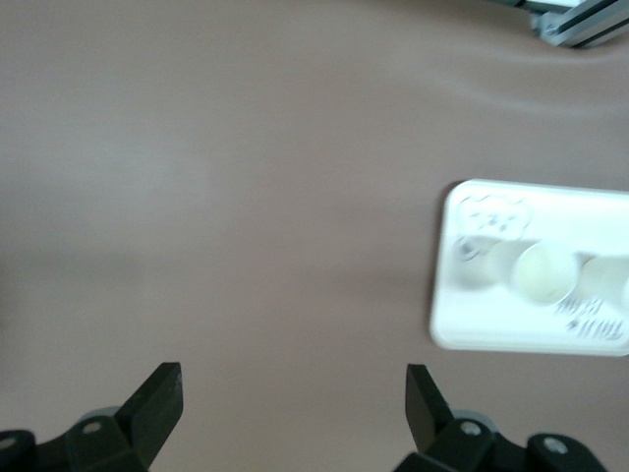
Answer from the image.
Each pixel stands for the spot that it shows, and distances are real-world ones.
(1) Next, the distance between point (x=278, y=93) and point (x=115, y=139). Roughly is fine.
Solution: 0.20 m.
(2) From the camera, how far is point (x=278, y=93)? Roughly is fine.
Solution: 0.46 m.
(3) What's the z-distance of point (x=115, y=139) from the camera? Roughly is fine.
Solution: 0.45 m.
